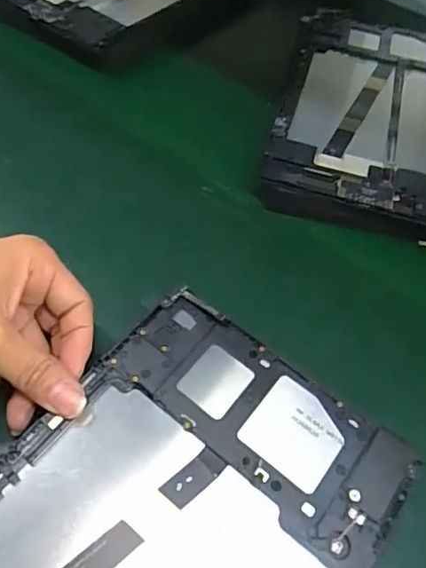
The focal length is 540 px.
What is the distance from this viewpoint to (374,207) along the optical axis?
13.91 inches

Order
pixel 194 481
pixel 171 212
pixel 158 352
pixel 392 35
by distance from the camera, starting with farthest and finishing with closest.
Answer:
pixel 392 35 → pixel 171 212 → pixel 158 352 → pixel 194 481

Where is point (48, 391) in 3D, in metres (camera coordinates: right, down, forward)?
(-0.076, 0.049, 0.251)

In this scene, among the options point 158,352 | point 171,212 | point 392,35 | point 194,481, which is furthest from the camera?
point 392,35

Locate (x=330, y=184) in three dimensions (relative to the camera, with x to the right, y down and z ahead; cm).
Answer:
(7.9, -6.7, 36.2)

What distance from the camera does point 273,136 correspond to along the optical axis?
1.275 ft

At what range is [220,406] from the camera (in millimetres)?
264

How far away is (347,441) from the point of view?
261 mm

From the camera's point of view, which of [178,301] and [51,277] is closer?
[51,277]

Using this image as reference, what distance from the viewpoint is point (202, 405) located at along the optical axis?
0.264 m

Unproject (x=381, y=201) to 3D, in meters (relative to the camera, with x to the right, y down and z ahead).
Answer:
(0.111, -0.055, 0.356)

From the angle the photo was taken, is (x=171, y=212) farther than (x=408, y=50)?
No

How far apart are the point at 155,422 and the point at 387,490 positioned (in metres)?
0.193

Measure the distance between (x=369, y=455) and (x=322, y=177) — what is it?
0.186 meters

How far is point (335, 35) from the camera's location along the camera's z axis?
469mm

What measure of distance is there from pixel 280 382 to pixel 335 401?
2.8 cm

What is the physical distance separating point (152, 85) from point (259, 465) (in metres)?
0.358

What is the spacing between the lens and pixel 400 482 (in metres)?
0.251

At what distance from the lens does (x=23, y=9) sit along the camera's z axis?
45.5cm

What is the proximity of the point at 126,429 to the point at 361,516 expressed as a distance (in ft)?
0.665

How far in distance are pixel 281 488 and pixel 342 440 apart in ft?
0.123

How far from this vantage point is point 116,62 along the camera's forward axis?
46.4 centimetres

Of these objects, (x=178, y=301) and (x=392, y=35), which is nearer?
(x=178, y=301)
